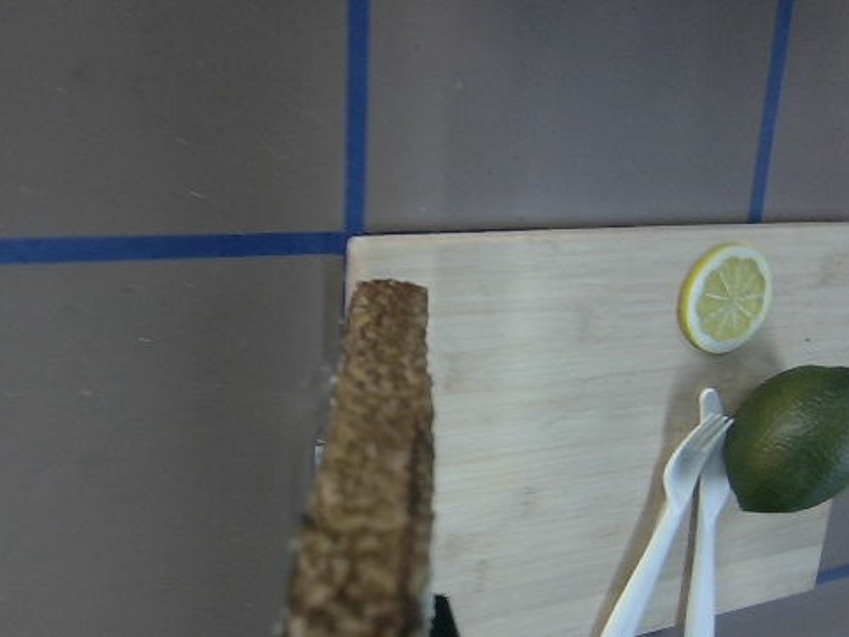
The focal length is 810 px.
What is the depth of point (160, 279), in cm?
33.5
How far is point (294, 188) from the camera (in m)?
0.345
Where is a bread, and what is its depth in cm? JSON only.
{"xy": [356, 622], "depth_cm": 10.1}
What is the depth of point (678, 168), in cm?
41.2
